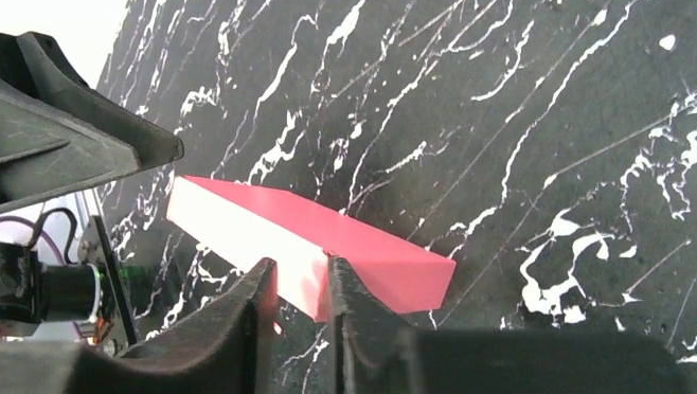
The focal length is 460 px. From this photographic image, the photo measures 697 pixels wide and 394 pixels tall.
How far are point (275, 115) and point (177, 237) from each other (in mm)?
158

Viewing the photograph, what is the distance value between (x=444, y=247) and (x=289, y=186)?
0.401ft

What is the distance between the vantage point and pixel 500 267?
199mm

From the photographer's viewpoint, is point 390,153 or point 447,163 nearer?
point 447,163

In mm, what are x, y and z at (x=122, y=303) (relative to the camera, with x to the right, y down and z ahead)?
(-237, 111, 464)

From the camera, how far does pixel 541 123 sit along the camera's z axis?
19.6 centimetres

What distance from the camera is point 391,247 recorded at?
0.208 meters

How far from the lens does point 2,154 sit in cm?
21.5

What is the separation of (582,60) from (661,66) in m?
0.027

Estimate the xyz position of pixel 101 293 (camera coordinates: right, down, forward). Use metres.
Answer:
(-0.267, 0.105, 0.477)

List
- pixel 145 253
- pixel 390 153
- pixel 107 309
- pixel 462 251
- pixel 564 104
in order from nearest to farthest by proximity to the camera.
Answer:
1. pixel 564 104
2. pixel 462 251
3. pixel 390 153
4. pixel 145 253
5. pixel 107 309

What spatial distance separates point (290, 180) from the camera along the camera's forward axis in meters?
0.302

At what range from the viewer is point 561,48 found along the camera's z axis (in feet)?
0.636

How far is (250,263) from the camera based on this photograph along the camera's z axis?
18.7 cm

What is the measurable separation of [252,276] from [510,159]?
0.126 metres

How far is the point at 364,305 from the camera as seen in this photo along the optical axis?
10.0 centimetres

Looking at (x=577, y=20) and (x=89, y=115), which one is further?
(x=89, y=115)

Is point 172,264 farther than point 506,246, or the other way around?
point 172,264

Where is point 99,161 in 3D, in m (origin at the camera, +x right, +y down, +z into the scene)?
(-0.122, -0.017, 0.218)

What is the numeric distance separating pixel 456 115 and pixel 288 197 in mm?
106

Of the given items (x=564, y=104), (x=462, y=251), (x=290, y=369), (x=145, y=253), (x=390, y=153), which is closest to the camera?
(x=564, y=104)

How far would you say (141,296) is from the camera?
43.6cm

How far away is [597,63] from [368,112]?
11.6 centimetres
